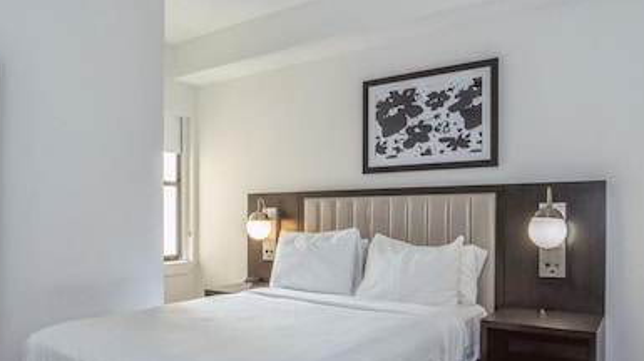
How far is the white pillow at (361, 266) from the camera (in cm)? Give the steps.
Endpoints: (362, 238), (354, 295)
Actual span ≈ 42.4 cm
Span in pixels = √((362 − 354)² + (295 − 238)²) = 58 px
Focal length ≈ 510 px
Depth = focal length × actual span ÷ span in pixels = 510 × 42.4 ÷ 58 = 372.8 cm
